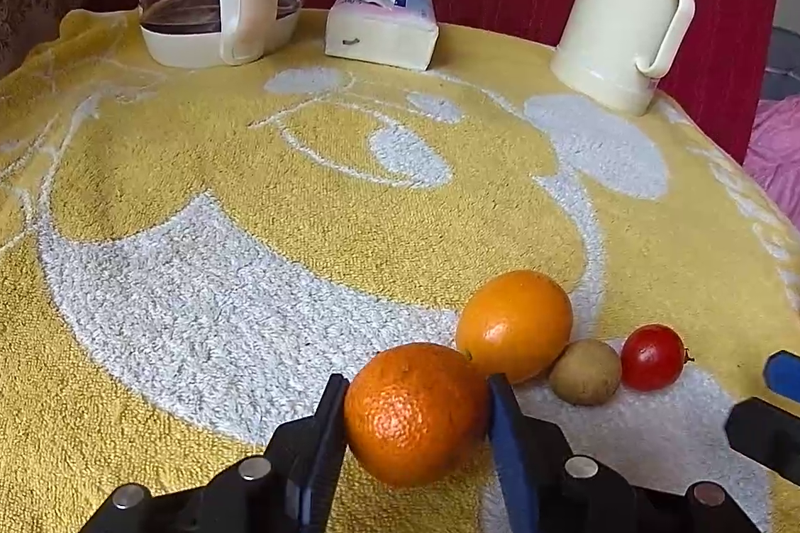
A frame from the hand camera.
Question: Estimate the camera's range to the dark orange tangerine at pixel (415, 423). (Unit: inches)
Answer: Roughly 3.7 in from the viewpoint.

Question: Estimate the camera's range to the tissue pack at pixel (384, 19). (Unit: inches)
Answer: Roughly 12.4 in from the viewpoint.

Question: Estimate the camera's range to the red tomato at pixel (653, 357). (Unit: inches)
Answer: Roughly 6.0 in from the viewpoint.

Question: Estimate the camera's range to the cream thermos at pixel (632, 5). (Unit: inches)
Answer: Roughly 13.0 in from the viewpoint.

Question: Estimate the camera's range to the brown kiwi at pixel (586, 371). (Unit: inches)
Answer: Roughly 5.6 in from the viewpoint.

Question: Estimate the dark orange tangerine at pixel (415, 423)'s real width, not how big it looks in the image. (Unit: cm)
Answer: I'd estimate 3.6 cm.

